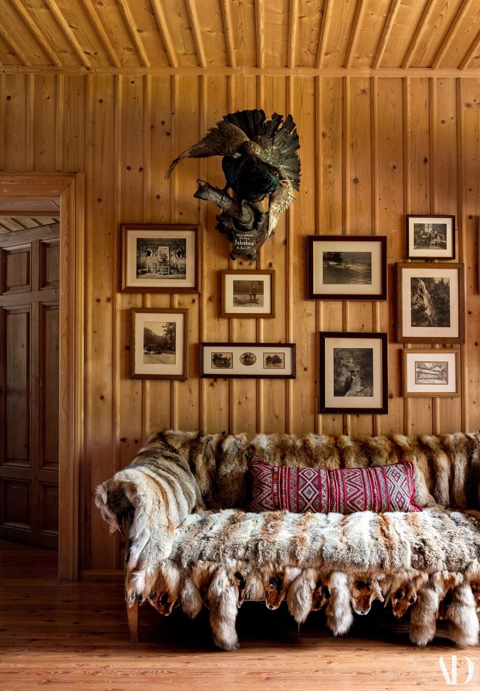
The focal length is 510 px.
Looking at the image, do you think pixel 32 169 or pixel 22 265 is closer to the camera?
pixel 32 169

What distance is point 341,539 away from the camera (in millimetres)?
2199

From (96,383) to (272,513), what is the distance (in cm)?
136

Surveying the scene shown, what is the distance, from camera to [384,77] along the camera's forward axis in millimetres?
3191

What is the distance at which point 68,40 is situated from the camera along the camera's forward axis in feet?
9.45

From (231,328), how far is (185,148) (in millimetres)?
1156

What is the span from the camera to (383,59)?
121 inches

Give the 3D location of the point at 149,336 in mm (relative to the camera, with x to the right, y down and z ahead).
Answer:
(-555, -56, 3131)

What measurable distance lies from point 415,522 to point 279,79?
2.67 m

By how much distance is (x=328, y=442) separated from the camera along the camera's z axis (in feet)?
9.71

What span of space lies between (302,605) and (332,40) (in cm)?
293

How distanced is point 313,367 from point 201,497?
1034 mm

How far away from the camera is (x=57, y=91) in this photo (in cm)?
317

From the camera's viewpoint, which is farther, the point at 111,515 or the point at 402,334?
the point at 402,334

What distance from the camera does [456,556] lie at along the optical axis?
2158 mm

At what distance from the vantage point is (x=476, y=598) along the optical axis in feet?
7.01

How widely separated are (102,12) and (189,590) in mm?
2861

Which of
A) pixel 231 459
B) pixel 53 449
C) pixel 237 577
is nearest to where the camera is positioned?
pixel 237 577

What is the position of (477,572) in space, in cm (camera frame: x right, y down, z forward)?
(99, 95, 213)

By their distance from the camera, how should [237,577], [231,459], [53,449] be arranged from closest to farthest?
[237,577] < [231,459] < [53,449]

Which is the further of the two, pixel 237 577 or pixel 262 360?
pixel 262 360

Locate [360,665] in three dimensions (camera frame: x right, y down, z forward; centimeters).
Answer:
(50, 133, 211)

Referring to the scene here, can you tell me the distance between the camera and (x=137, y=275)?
3133mm
